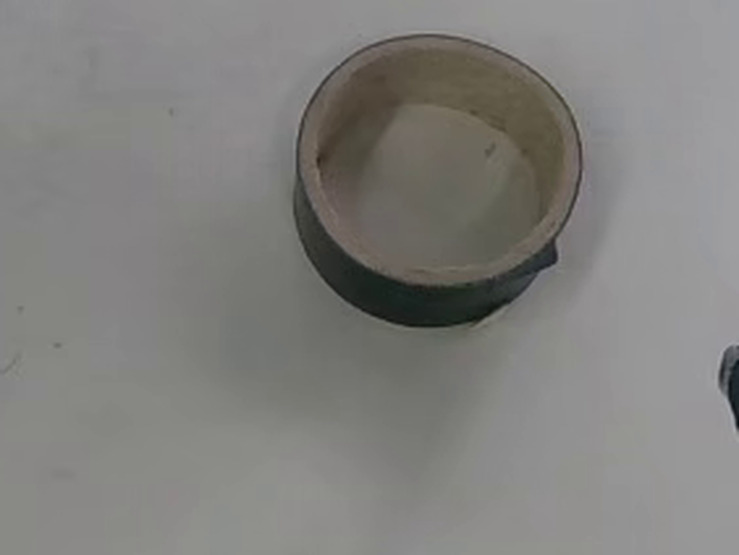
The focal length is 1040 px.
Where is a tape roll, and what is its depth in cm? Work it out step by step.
Location: (446, 71)
Edges: (388, 317), (476, 43)
Apparent size = √((476 - 388)² + (317 - 43)²) = 288 px
Physical size ≈ 5.2 cm
Distance = focal length · physical size / apparent size = 1040 · 5.2 / 288 = 18.8 cm
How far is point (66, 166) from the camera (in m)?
0.191
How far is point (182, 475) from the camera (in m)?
0.167
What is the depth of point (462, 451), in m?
0.169
